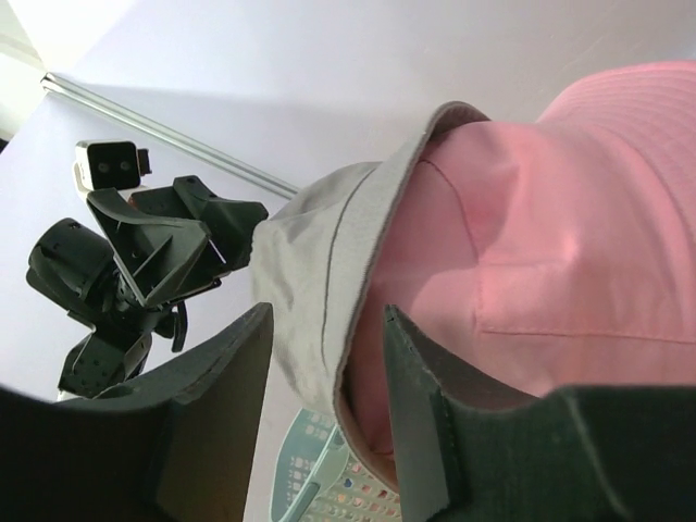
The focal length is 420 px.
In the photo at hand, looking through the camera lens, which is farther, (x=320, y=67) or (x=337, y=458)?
(x=320, y=67)

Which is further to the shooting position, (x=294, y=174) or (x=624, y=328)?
(x=294, y=174)

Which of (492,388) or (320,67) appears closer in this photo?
(492,388)

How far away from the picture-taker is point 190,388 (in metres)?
0.076

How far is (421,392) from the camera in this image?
3.11 inches

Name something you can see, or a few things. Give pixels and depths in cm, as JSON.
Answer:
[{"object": "pink hat", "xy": [544, 250], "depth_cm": 15.5}]

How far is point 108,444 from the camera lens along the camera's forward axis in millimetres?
48

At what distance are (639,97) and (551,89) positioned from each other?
35.6 cm

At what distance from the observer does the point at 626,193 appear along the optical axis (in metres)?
0.166

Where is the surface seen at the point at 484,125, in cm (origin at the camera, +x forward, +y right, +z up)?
(20.2, 6.7, 6.3)

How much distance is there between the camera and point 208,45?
0.680 metres

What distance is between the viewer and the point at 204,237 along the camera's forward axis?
274 millimetres

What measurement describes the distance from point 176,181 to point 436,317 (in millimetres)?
294

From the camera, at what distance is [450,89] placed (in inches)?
23.06

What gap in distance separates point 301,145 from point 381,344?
0.736 metres

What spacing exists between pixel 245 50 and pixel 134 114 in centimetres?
47.4

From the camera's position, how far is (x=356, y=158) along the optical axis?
83.5 centimetres

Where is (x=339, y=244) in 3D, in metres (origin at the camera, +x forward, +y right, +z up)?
(0.178, -0.002, 0.006)
